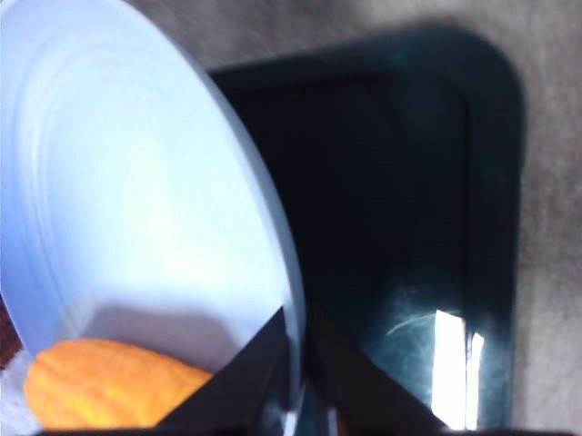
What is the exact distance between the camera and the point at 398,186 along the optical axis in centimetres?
13.3

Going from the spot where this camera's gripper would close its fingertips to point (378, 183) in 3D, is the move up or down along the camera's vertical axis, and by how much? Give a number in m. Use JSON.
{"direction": "up", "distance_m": 0.041}

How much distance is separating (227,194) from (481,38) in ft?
0.301

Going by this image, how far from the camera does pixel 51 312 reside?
23.0cm

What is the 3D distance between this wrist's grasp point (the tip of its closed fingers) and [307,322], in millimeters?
18

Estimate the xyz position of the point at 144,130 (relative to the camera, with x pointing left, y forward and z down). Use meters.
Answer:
(0.063, 0.168, -0.035)

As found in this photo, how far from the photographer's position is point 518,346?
12.4 centimetres

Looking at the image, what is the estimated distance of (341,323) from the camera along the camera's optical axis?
6.12 inches

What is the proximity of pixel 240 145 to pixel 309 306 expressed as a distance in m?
0.050

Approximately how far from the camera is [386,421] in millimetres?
66

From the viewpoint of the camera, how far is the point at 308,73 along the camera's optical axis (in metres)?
0.142

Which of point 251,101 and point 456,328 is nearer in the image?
point 456,328

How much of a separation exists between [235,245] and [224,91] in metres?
0.063

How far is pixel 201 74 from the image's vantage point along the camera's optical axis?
100mm

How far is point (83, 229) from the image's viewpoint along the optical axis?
21.7 cm

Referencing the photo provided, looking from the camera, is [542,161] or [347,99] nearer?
[542,161]

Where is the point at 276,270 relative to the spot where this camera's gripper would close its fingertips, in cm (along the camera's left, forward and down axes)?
(0.6, -2.4, -1.7)

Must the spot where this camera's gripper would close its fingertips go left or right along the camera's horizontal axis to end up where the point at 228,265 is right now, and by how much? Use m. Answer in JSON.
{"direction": "left", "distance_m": 0.028}

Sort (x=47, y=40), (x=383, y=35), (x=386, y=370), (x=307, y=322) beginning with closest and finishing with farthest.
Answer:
(x=307, y=322)
(x=383, y=35)
(x=386, y=370)
(x=47, y=40)

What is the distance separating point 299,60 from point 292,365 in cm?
10.0

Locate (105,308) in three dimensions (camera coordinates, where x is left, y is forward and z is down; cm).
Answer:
(10.1, 21.7, 4.8)

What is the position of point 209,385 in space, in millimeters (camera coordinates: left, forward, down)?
(17, 77, 32)

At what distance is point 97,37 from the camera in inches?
6.23

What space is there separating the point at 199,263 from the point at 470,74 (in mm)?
121

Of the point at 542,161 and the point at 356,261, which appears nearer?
the point at 542,161

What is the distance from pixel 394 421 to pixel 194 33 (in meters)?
0.164

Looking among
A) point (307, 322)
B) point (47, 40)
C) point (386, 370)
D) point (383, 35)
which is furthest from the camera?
point (47, 40)
